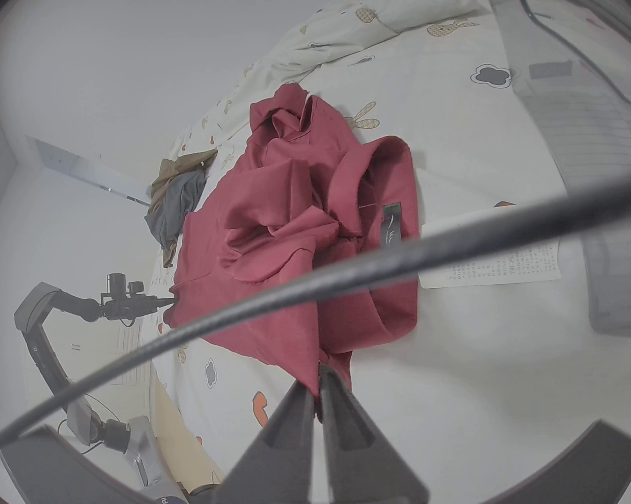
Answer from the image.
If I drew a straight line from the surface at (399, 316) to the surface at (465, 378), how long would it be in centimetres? around 5.8 cm
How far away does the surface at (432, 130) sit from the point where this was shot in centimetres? around 15.8 cm
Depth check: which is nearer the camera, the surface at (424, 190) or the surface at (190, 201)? the surface at (424, 190)
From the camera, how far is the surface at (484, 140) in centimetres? around 12.3 cm
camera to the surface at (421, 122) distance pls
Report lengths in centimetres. around 16.7 cm
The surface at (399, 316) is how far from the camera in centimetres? around 12.0 cm
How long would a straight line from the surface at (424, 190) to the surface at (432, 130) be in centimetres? around 7.0 cm
